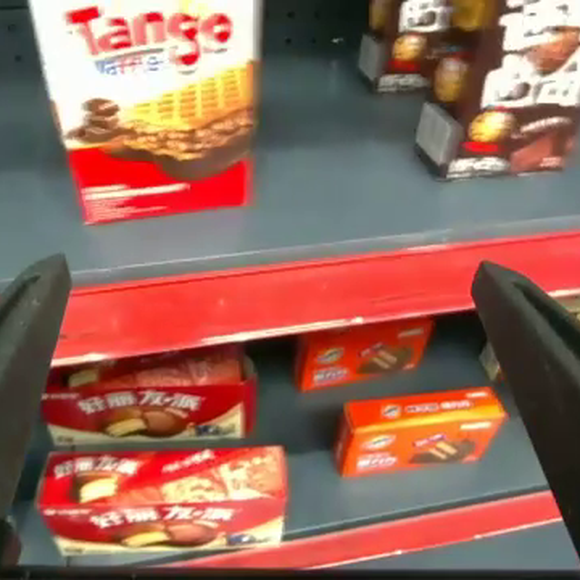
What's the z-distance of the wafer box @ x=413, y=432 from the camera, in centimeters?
The camera is 56.2 centimeters from the wafer box @ x=413, y=432.
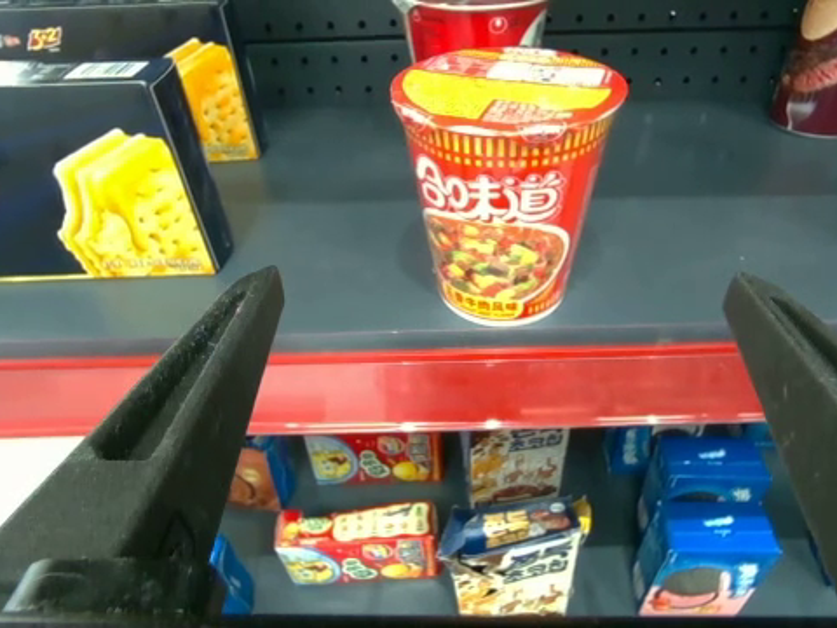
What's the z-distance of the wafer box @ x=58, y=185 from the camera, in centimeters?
The camera is 25.3 centimeters from the wafer box @ x=58, y=185.
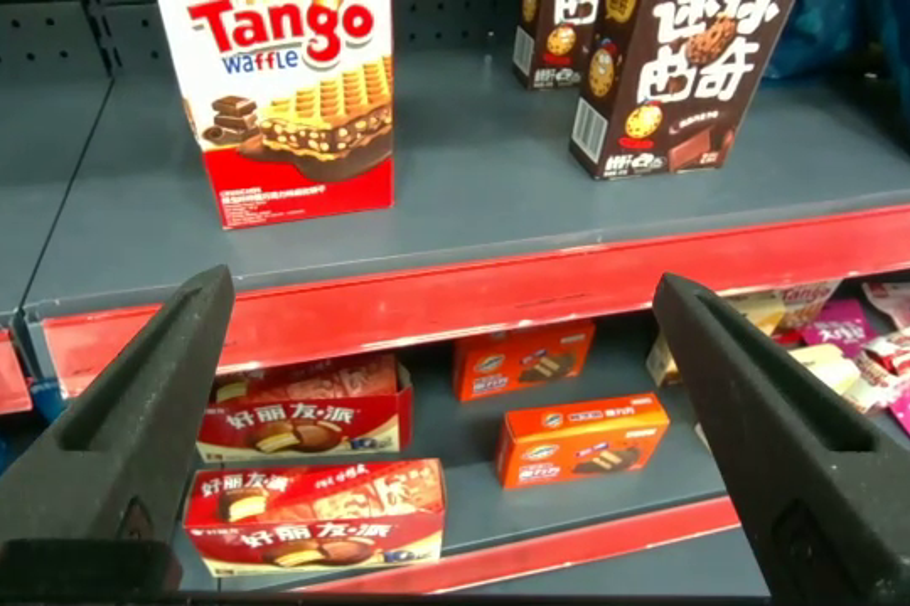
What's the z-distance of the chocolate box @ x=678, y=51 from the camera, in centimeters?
The camera is 28.6 centimeters from the chocolate box @ x=678, y=51.
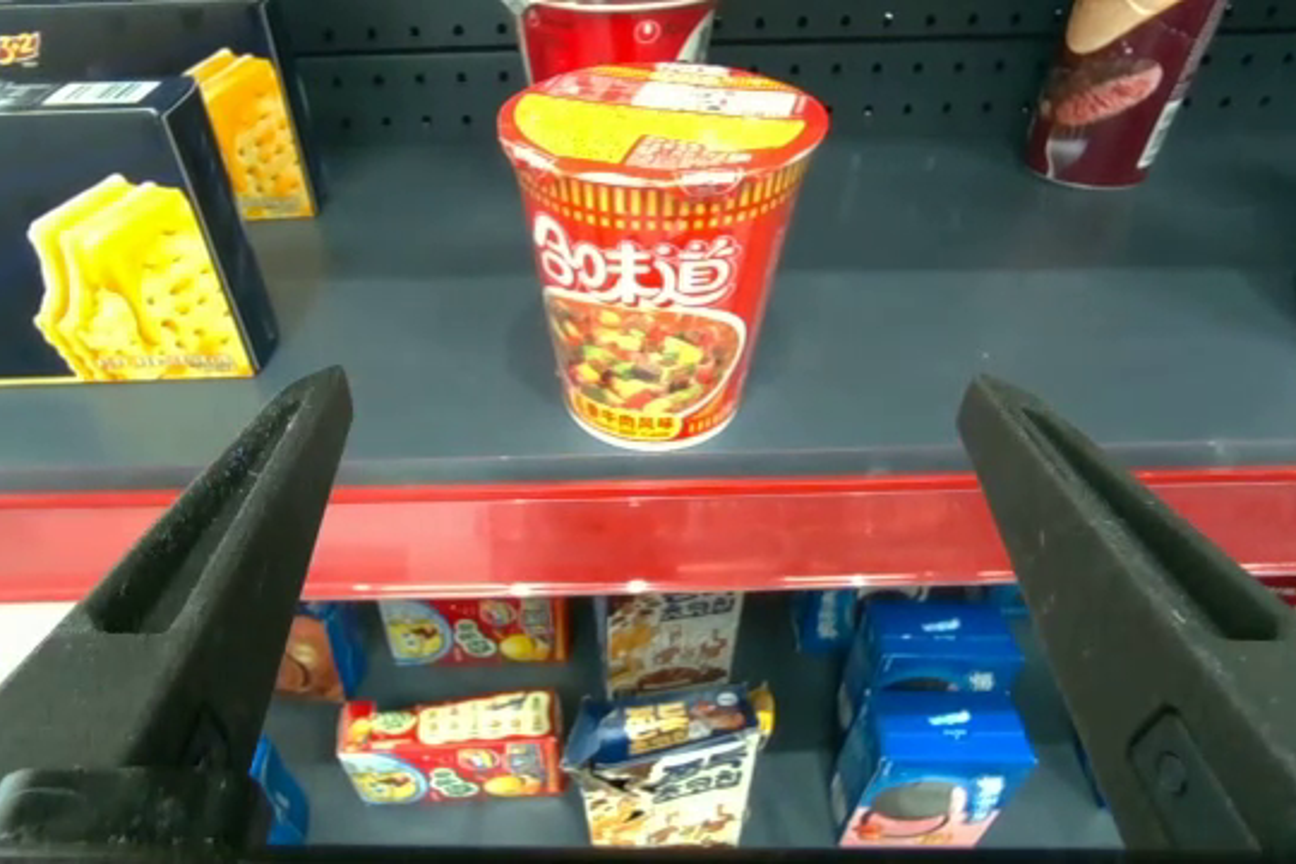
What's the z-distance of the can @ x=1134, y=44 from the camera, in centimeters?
The camera is 36.0 centimeters from the can @ x=1134, y=44.
